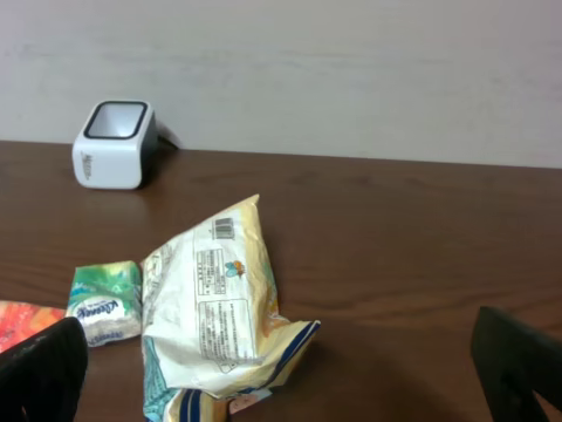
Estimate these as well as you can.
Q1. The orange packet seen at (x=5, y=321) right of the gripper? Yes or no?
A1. No

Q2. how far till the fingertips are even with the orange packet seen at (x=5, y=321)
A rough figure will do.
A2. Roughly 14 cm

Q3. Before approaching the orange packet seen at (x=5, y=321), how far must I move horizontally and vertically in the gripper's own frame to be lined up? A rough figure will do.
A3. Left by 19 cm and down by 12 cm

